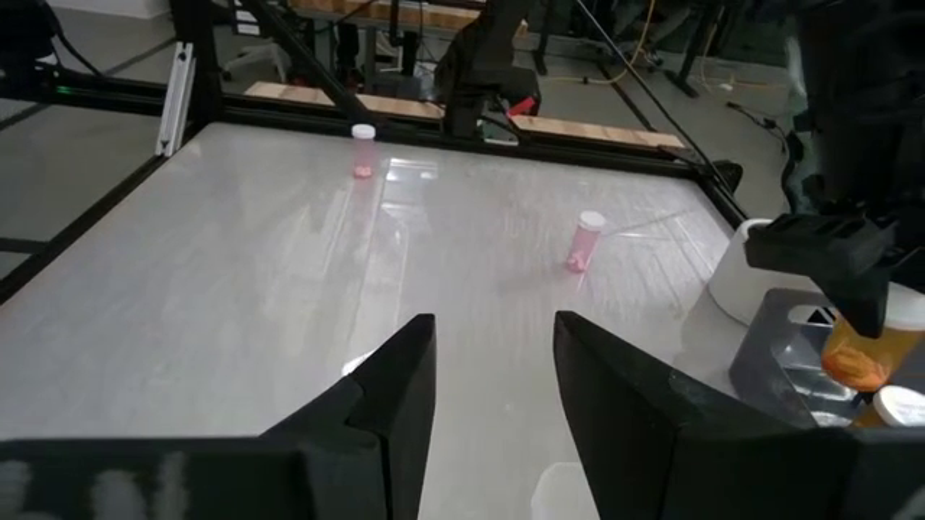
Q1. Of two statements, 'the white cap at (898, 402) is left of the centre' and 'the white cap at (898, 402) is right of the centre', which is false, the first or the second? Format: JSON
A1. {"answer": "the first"}

Q2. After exchanging the positions of the pink bottle at (593, 221) and the white cap at (898, 402), would the camera see the white cap at (898, 402) as the more distant of the two? Format: JSON
A2. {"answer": "yes"}

Q3. Rotate this image 180 degrees: would the white cap at (898, 402) then appear lower than the pink bottle at (593, 221)? Format: JSON
A3. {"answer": "no"}

Q4. From which side should air be blown at the white cap at (898, 402) to move it away from the photo's middle, left or right? Format: JSON
A4. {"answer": "left"}

